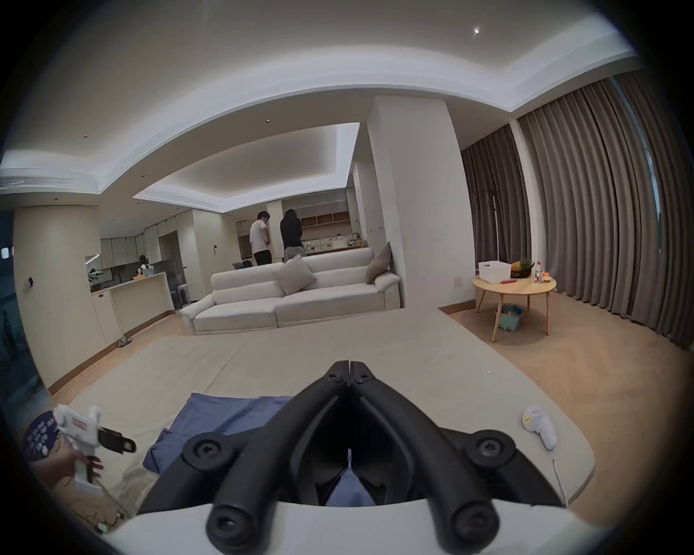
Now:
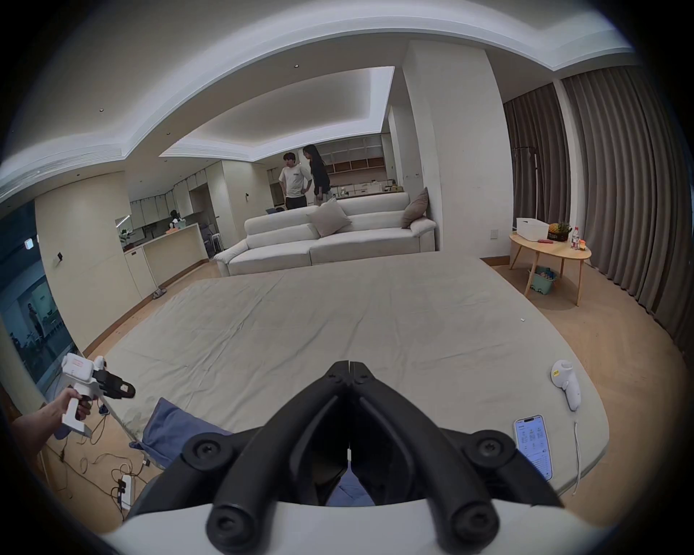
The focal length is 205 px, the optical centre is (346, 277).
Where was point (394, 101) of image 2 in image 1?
[358, 157]
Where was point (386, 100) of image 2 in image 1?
[351, 156]
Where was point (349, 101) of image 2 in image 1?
[316, 157]
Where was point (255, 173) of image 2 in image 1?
[224, 225]
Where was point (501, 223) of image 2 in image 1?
[463, 270]
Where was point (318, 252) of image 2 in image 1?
[283, 310]
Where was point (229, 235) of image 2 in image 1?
[196, 287]
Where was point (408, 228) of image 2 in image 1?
[372, 283]
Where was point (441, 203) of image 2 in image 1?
[403, 256]
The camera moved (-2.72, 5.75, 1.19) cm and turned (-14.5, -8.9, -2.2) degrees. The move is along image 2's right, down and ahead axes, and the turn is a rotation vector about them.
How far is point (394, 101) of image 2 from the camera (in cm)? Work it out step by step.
Match in image 1: (358, 157)
Lens distortion: too large to triangulate
Depth by eye ≈ 262.8 cm
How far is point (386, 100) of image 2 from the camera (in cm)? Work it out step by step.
Match in image 1: (351, 156)
Lens distortion: too large to triangulate
Depth by eye ≈ 260.1 cm
